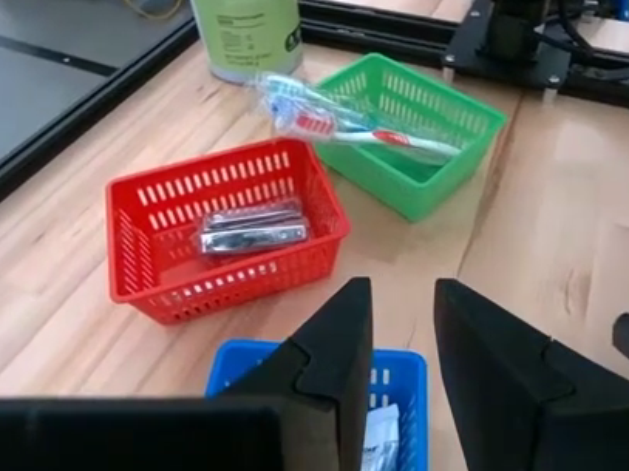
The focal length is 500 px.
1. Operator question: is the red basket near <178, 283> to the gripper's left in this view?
Yep
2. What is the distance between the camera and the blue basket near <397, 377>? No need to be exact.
0.27 meters
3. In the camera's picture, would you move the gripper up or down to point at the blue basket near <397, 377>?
Down
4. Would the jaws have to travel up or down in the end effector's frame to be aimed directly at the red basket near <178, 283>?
Down
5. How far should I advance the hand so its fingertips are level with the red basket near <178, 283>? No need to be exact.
0.18 meters
